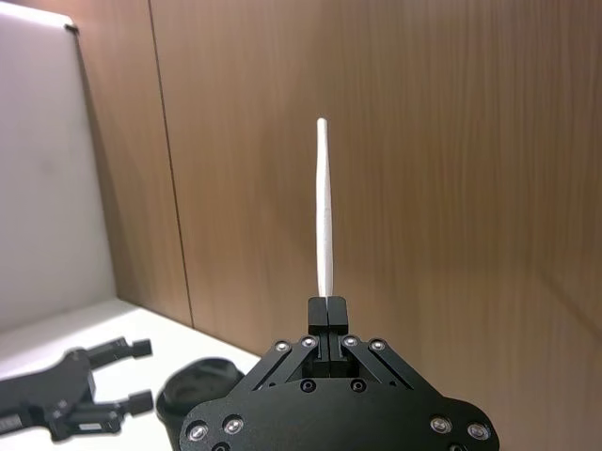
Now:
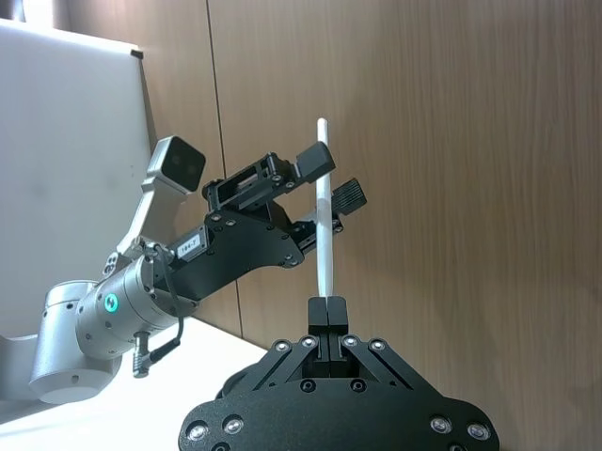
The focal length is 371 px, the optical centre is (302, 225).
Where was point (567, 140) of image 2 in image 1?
[492, 138]
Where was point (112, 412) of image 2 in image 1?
hidden
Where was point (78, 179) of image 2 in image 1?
[8, 166]
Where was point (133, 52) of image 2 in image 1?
[67, 26]
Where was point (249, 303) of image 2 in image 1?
[199, 292]
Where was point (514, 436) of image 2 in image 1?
hidden
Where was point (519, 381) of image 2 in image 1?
[450, 363]
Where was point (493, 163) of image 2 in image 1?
[427, 157]
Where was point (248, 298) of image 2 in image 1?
[198, 288]
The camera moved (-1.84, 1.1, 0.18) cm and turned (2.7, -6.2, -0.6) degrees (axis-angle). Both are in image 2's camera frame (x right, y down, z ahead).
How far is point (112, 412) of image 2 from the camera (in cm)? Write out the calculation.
Same point in image 1: hidden, so can't triangulate
Depth by eye ≈ 52.6 cm
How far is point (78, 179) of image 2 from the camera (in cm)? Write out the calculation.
Same point in image 1: (8, 166)
Lens distortion: small
Corrected for the turn = (8, 166) rotated by (-2.7, 6.2, 0.6) degrees = (70, 185)
Parallax in x = 70 - 78 = -8 px, too small to triangulate
Depth by eye ≈ 81.6 cm
